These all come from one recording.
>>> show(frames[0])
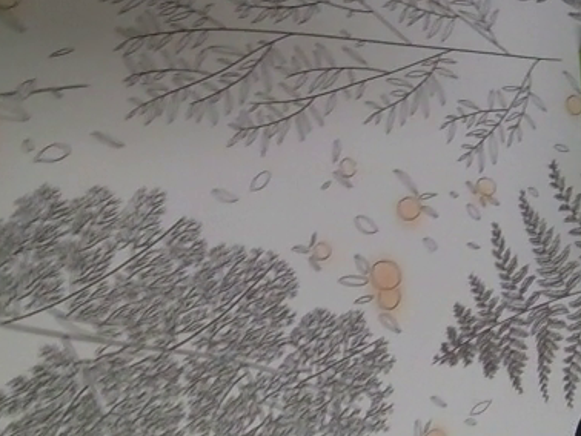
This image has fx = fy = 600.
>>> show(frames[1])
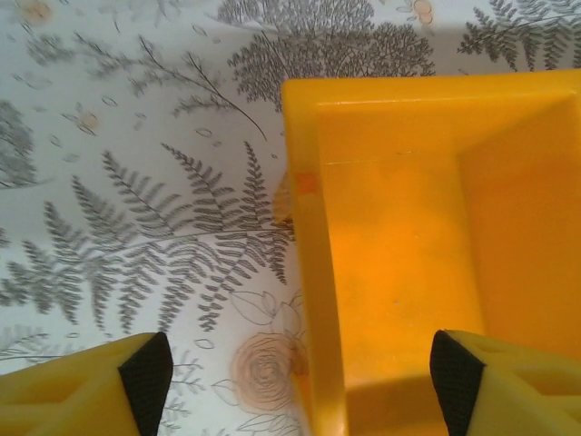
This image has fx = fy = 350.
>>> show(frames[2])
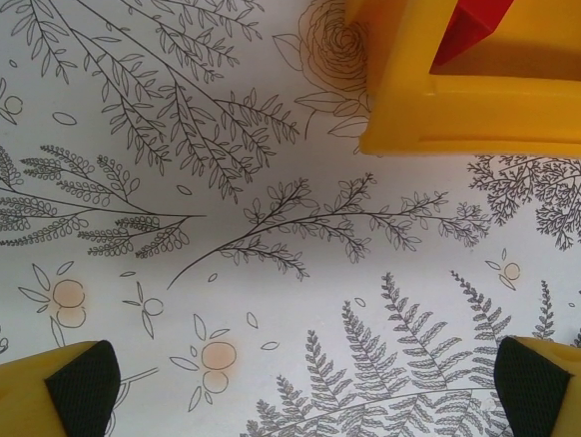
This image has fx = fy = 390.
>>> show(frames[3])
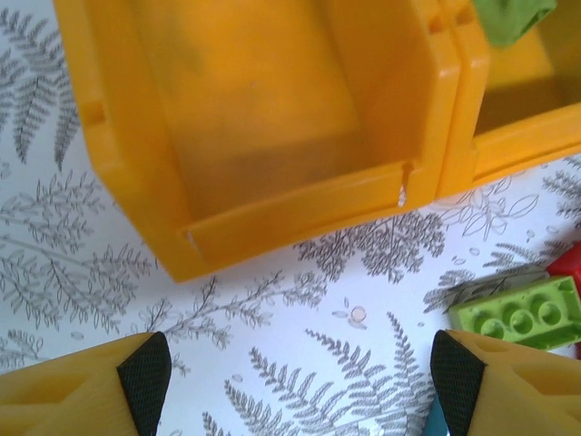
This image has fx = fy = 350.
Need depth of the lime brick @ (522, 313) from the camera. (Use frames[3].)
17.8 cm, roughly.
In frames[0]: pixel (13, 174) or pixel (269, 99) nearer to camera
pixel (13, 174)
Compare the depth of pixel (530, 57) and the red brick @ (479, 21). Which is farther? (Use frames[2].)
Pixel (530, 57), I'd say.
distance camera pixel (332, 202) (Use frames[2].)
Somewhere near 15.1 cm.
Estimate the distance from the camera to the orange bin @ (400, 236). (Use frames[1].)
Somewhere near 19.5 cm.
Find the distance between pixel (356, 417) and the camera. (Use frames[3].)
Its depth is about 17.6 cm.
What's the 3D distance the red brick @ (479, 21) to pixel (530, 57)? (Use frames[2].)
About 5.6 cm, straight-line.
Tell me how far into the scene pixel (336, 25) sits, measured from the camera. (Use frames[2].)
The camera is 14.8 cm from pixel (336, 25).
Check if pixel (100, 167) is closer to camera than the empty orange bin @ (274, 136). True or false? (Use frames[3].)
True.
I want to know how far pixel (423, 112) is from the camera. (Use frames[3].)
Roughly 12.8 cm from the viewpoint.
